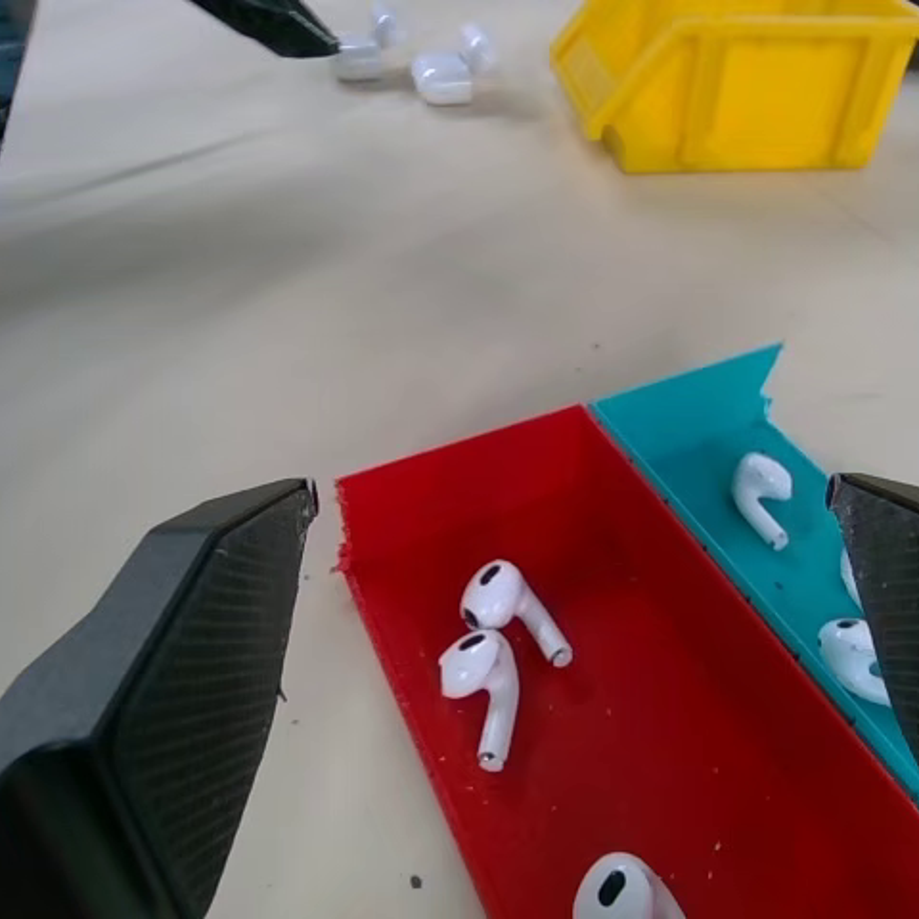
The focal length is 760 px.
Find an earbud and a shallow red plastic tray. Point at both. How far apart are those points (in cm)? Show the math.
Earbud: at (496, 594), depth ≈ 19.5 cm
Shallow red plastic tray: at (684, 747), depth ≈ 18.1 cm
Offset in the image plane ≈ 5.8 cm
Depth offset = 19.5 - 18.1 = 1.4 cm
Total distance = √(offset in the image plane² + depth offset²) = √(5.8² + 1.4²) = 6.0 cm
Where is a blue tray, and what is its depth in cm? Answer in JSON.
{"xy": [688, 425], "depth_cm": 24.7}
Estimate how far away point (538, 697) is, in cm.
18.9
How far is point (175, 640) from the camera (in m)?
0.064
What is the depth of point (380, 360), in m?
0.281
